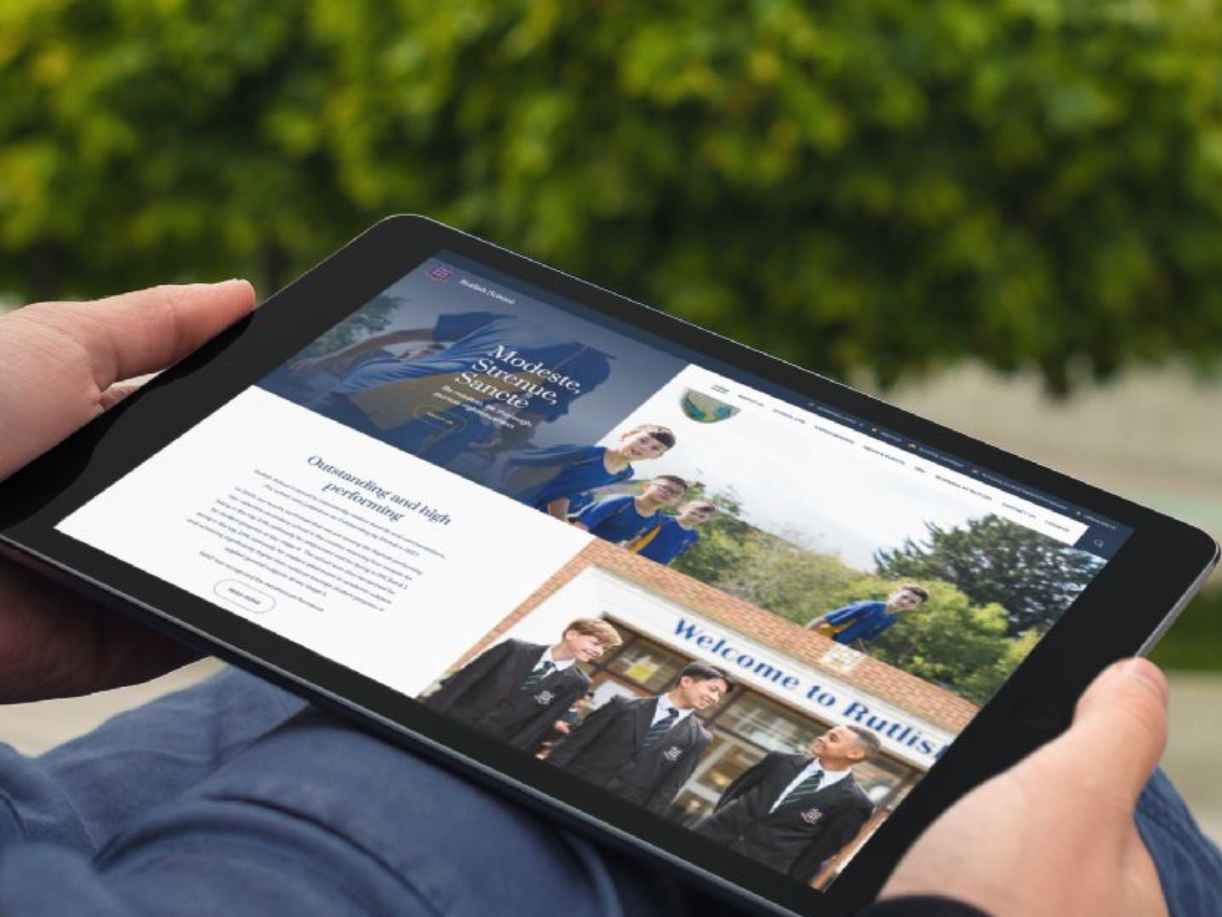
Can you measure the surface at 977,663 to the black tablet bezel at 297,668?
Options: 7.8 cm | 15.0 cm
15.0 cm

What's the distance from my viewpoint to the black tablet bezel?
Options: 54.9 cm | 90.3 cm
54.9 cm

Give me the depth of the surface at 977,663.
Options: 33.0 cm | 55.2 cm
55.2 cm

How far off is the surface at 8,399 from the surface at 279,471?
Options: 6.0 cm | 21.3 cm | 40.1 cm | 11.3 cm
11.3 cm

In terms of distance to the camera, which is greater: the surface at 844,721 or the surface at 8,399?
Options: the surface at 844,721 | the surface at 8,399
the surface at 8,399

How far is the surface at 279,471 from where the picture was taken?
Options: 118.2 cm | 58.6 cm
58.6 cm

